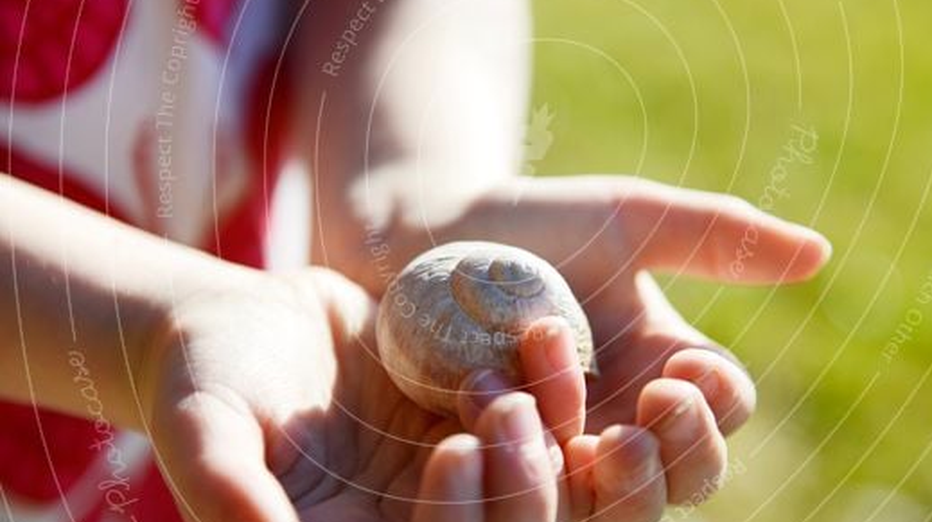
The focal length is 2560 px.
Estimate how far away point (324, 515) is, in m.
0.438
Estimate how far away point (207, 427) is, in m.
0.420
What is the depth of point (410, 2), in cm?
53.8
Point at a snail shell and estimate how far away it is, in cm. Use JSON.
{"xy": [469, 318], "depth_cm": 47.7}
